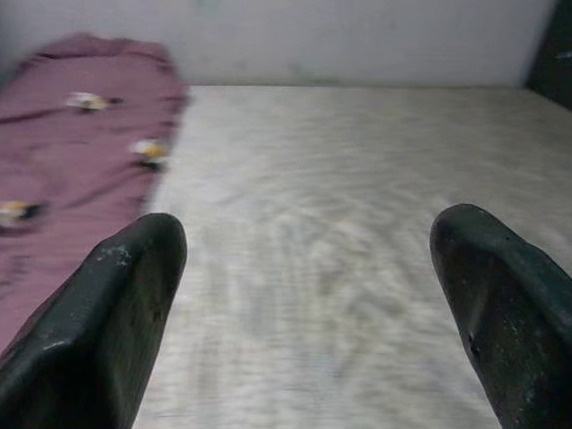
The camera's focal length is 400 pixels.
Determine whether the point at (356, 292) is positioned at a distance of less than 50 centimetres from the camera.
no
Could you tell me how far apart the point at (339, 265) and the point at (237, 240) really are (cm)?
17.5
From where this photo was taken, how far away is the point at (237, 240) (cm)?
68.1
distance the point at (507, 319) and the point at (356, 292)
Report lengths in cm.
53.7
